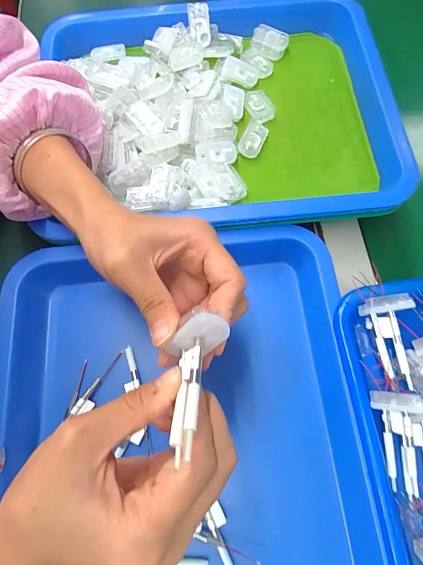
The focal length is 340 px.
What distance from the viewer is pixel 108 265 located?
0.607 feet

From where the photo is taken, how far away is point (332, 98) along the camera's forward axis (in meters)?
0.34

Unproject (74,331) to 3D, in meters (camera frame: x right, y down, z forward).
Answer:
(-0.120, 0.043, 0.303)

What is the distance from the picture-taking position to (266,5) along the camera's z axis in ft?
1.15

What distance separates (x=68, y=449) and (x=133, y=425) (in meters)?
0.03

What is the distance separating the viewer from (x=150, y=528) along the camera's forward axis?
0.426 feet

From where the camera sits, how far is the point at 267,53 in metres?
0.36

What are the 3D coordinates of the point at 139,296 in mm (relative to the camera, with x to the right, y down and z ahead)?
(-38, 7, 184)

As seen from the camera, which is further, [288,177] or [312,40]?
[312,40]

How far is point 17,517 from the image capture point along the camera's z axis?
14.6 centimetres

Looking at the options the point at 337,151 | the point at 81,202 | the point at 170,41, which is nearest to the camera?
the point at 81,202

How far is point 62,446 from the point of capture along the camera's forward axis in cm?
14.8

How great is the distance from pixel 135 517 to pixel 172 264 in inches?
5.11

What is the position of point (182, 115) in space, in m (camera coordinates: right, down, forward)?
(-0.026, -0.154, 0.313)

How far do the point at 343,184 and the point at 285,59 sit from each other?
16.7 cm

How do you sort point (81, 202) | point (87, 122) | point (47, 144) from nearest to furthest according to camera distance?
point (81, 202)
point (47, 144)
point (87, 122)

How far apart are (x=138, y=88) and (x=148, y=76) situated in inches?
0.57

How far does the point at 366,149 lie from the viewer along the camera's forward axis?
31.3cm

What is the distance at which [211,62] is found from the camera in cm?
35.6

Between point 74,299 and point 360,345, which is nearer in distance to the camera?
point 360,345

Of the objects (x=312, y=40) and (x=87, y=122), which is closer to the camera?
(x=87, y=122)

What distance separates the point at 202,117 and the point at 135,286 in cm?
20.5
